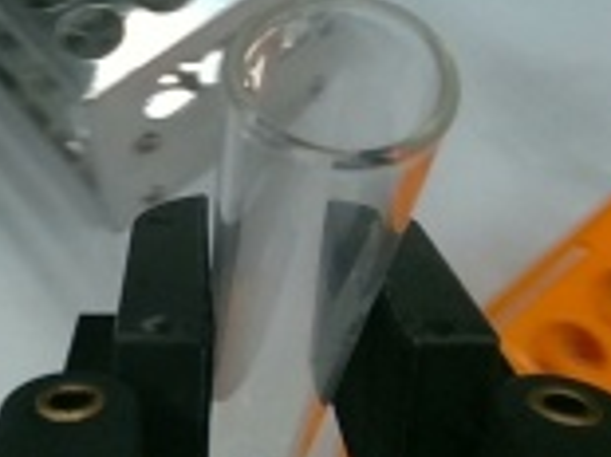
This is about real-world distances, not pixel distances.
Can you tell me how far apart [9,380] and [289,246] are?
212 mm

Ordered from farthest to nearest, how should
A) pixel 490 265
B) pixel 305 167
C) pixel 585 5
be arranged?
pixel 585 5 > pixel 490 265 > pixel 305 167

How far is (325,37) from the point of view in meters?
0.066

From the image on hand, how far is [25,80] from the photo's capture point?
0.835 ft

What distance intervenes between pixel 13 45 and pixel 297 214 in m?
0.217

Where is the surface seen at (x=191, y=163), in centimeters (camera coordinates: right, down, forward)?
(-3.8, -2.1, 27.9)

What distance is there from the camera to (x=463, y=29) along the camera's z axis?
0.329m

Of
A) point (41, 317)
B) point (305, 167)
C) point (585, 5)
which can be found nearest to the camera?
point (305, 167)

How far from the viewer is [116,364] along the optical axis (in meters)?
0.072

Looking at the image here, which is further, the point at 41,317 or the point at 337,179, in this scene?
the point at 41,317

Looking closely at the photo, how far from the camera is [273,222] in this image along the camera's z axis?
6.4 centimetres

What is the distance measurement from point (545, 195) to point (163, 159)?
0.128m

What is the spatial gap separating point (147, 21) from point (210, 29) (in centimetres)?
1.8

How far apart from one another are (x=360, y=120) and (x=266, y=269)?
1.4 cm

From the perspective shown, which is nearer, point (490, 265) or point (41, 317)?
point (41, 317)

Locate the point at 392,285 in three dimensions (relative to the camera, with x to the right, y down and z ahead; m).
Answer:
(0.008, 0.005, 0.082)

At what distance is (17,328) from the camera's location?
0.261 meters

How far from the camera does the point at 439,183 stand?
0.974 ft

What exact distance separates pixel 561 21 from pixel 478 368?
285 mm

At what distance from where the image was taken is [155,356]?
72 millimetres

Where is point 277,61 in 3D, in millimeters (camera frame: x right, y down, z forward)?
(-2, -13, 66)

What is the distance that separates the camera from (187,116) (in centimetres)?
25.6

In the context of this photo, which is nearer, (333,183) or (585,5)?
(333,183)
